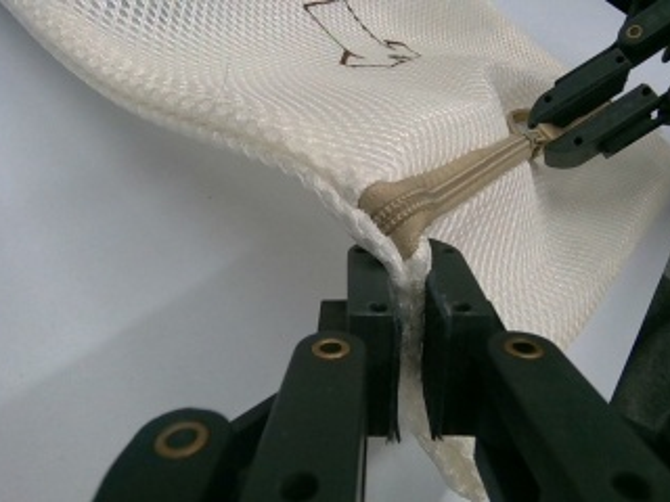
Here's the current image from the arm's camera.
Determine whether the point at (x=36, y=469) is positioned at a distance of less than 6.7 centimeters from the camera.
no
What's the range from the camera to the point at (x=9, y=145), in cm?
14.3
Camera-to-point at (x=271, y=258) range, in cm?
14.9
